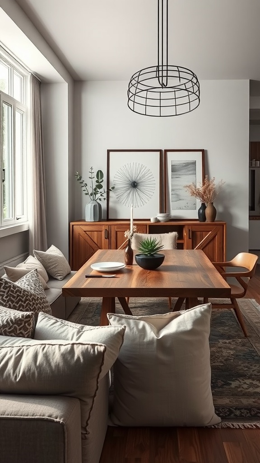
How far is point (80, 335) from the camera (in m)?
1.765
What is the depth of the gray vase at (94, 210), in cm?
605.1
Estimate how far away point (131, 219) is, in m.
3.381
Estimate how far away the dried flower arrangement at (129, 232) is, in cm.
347.3
